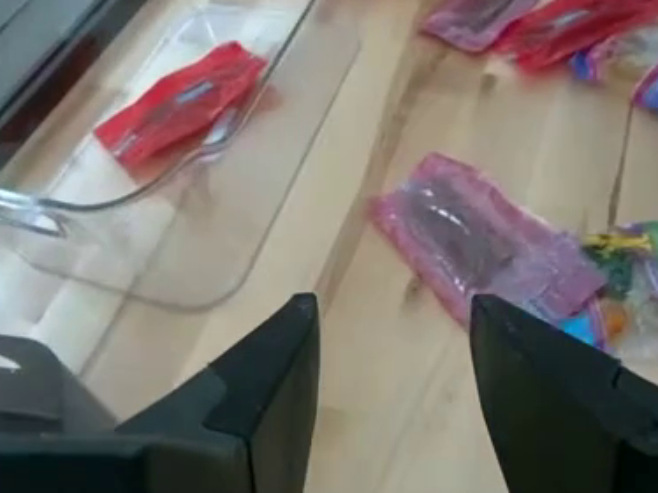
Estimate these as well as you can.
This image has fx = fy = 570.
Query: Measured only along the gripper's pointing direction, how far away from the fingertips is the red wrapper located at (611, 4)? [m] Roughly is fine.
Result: 0.29m
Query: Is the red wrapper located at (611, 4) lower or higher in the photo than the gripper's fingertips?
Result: higher
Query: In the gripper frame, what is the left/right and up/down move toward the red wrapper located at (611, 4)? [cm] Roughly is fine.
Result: 16cm right, 6cm up
